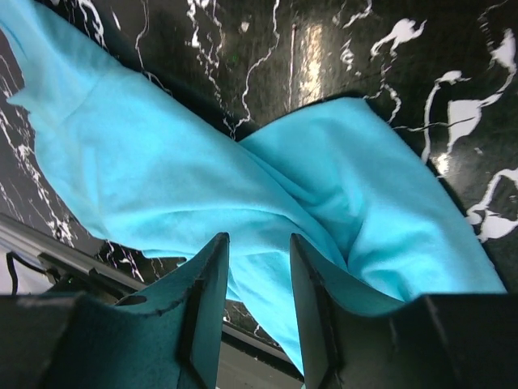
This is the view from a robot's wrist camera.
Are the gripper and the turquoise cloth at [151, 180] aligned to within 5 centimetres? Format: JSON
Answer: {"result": false}
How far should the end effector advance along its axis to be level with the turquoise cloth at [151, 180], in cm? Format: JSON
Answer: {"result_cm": 7.6}
